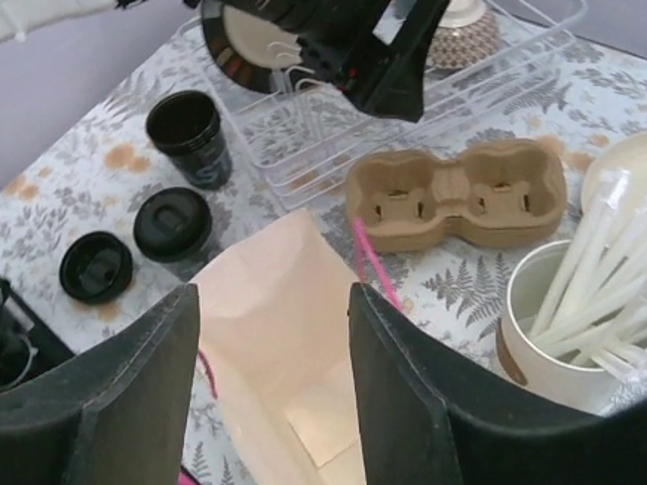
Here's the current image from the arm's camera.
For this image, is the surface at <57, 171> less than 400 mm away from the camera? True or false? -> false
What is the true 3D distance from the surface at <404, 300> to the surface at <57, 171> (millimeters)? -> 536 mm
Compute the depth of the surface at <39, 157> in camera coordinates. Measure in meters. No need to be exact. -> 0.84 m
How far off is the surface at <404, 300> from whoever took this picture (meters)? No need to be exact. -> 0.63 m
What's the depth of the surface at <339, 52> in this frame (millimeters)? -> 430 mm
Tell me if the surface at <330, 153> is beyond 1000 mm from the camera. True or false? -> false
